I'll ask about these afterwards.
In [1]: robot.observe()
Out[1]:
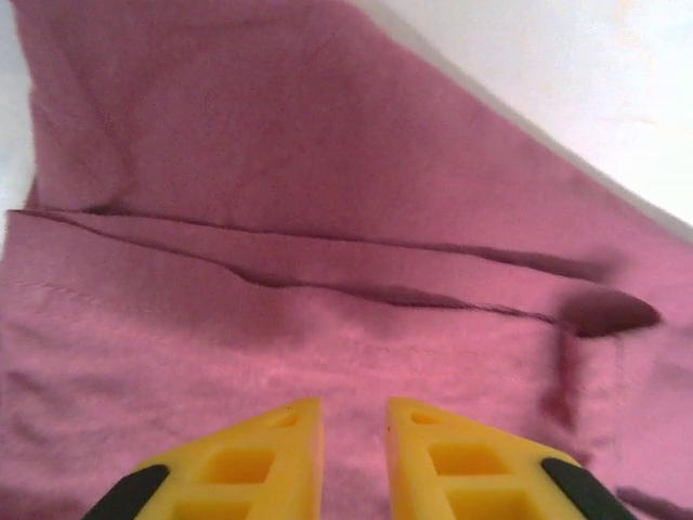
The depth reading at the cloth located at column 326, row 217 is 11.6 cm.
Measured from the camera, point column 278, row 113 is 10.4 cm away.
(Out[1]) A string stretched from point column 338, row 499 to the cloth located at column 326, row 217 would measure 9.2 cm.
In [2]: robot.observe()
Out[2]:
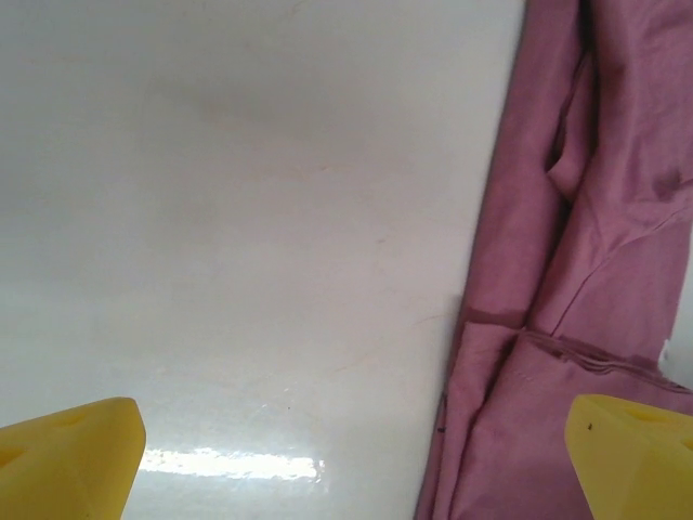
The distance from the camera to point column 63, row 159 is 14.9 cm.
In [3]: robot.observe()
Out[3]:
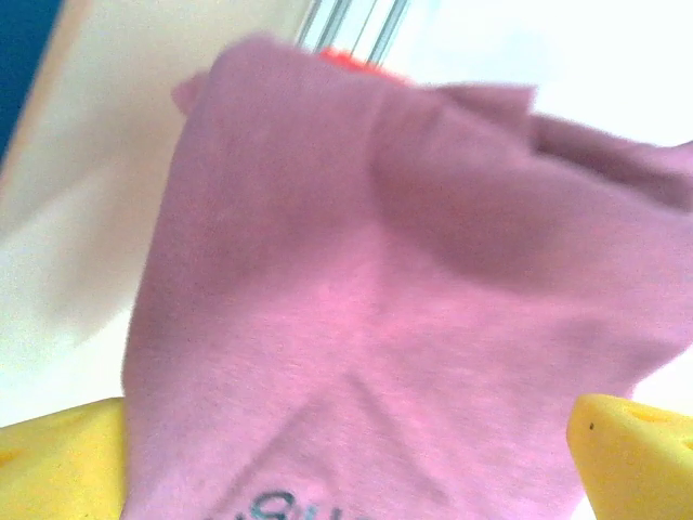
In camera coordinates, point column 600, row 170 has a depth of 12.7 cm.
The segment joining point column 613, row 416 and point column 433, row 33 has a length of 20.9 cm.
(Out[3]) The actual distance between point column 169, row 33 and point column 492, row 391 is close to 16.1 cm.
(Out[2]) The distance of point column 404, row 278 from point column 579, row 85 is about 14.3 cm.
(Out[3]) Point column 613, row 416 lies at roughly 7.9 cm from the camera.
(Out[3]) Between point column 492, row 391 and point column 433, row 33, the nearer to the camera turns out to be point column 492, row 391.
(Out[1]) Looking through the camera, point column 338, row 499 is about 13.8 cm away.
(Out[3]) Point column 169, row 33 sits 15.0 cm from the camera.
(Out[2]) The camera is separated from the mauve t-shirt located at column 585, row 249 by 22.3 cm.
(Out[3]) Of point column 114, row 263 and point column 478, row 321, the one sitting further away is point column 114, row 263.
